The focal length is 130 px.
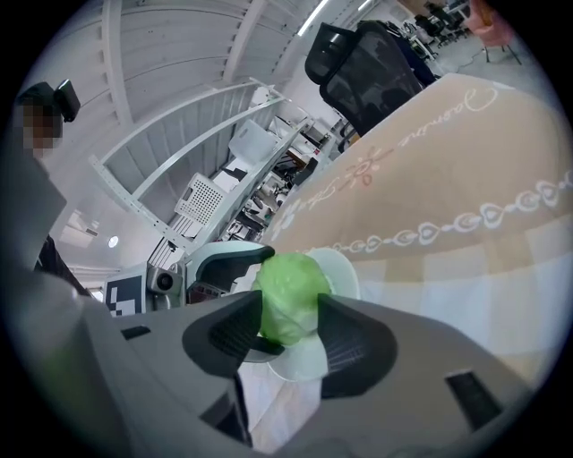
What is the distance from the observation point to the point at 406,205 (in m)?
0.10

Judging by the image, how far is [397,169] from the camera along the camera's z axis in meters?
0.13

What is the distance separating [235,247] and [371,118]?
80.0cm

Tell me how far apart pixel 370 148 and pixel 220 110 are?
1.74m

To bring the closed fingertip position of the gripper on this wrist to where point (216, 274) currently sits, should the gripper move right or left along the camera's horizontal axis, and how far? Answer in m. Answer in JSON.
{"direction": "left", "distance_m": 0.084}

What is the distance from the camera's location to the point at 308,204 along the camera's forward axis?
13.90 inches

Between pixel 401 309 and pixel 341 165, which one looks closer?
pixel 401 309

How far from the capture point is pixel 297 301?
109mm

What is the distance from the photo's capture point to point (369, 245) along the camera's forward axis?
0.402 ft

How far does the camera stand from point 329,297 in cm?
9.5

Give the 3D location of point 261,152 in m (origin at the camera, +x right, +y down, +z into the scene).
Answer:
(-0.178, -0.511, 0.860)

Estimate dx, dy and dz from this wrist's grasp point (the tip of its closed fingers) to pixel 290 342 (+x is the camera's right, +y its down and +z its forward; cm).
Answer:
(1.0, 6.1, 0.1)

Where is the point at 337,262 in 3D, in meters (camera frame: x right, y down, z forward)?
(0.053, 0.039, 0.136)

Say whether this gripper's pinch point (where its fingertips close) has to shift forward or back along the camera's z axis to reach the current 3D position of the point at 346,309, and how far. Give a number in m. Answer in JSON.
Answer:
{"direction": "back", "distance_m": 0.033}

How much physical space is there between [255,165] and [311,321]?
0.90 metres

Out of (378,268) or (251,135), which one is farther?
(251,135)

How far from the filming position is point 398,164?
5.32 inches

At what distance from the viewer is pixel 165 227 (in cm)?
48.9

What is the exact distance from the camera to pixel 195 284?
4.96 inches

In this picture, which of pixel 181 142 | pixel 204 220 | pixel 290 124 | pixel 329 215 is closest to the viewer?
pixel 329 215

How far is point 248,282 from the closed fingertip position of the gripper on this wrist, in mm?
358

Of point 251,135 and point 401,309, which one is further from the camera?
point 251,135

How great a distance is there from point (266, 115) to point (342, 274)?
6.057 ft

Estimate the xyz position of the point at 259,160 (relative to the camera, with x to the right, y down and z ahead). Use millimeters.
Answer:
(-198, -458, 877)

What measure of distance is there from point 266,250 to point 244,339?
0.291 ft

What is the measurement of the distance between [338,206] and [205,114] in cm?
162.2

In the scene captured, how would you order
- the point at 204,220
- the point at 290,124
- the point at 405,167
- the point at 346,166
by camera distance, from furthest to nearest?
the point at 290,124, the point at 204,220, the point at 346,166, the point at 405,167
